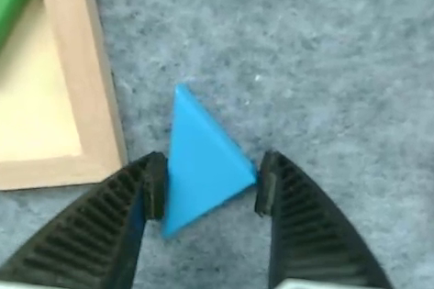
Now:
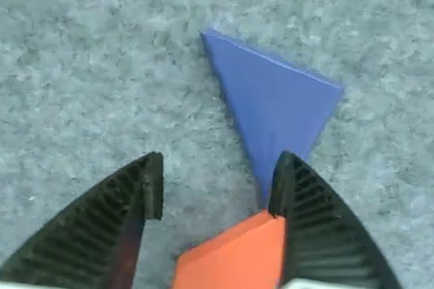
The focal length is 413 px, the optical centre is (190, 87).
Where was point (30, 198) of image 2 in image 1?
[256, 79]
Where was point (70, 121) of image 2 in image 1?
out of view
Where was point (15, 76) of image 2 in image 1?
out of view
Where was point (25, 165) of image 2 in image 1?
[246, 35]
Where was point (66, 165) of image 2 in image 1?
[301, 23]
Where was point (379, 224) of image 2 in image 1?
out of view
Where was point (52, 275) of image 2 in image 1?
on the gripper
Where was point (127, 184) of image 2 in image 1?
on the gripper
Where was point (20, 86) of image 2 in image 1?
out of view
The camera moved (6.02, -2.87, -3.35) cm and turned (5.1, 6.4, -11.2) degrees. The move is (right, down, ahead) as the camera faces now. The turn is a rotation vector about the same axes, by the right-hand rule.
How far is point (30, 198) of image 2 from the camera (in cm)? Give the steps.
Same point in image 1: (256, 79)
Lens distortion: small
Corrected for the turn = (256, 79) rotated by (-5.1, -6.4, 11.2) degrees = (206, 124)
Parallax in x = 206 - 30 = 176 px
Pixels from centre = 206 - 190 = 16 px
Depth = (focal length × move right - pixels from centre × move ahead) / parallax = (413 × 6.02 - 16 × (-3.35)) / 176 = (2486.26 - (-53.6)) / 176 = 2539.86 / 176 = 14.4 cm
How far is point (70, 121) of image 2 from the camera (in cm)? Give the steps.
Same point in image 1: out of view, so can't triangulate
Estimated depth ≈ 13.7 cm
